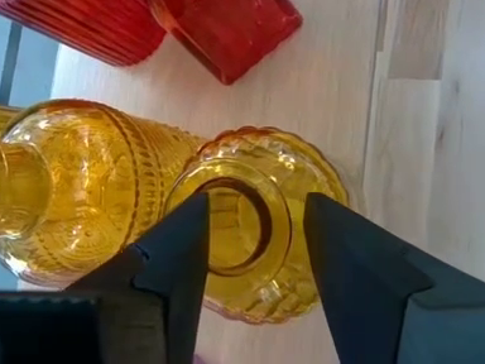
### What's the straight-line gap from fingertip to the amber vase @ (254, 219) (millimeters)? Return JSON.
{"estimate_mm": 8}

